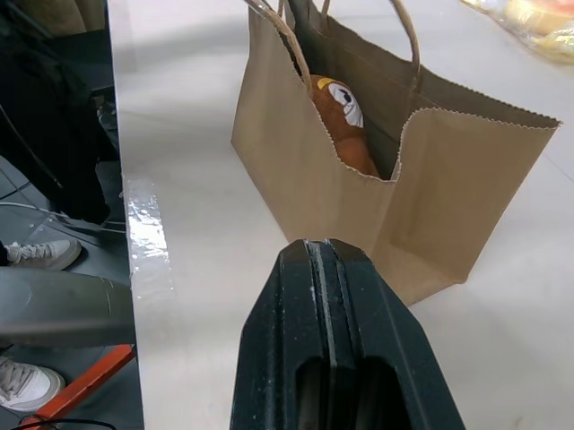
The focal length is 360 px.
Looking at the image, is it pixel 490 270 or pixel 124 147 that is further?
pixel 124 147

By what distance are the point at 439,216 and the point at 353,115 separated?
0.282ft

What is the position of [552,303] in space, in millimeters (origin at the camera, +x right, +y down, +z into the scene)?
(185, 60, 239)

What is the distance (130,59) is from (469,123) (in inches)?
16.57

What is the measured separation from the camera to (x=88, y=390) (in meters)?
0.824

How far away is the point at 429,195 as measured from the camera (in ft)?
0.633

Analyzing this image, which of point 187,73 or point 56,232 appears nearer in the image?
point 187,73

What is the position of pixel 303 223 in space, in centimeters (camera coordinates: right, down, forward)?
(1.4, 0.5, 23.6)

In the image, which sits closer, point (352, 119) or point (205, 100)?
point (352, 119)

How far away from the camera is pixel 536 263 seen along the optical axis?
0.258 meters

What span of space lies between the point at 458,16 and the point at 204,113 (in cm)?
41.7

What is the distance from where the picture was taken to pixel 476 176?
17.8 cm

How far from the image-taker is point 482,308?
9.33 inches

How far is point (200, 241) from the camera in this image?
0.897ft

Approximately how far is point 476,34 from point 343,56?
1.163 feet

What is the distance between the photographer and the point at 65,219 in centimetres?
119.5

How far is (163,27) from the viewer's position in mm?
489

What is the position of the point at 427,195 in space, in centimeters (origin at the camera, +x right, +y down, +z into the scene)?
(7.9, -1.1, 19.3)

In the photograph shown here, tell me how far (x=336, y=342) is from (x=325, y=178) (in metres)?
0.143

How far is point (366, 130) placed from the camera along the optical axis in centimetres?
25.2

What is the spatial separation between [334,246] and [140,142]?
314mm

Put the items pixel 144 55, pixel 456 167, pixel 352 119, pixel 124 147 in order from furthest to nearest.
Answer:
1. pixel 144 55
2. pixel 124 147
3. pixel 352 119
4. pixel 456 167

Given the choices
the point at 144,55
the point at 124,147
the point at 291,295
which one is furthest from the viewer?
the point at 144,55
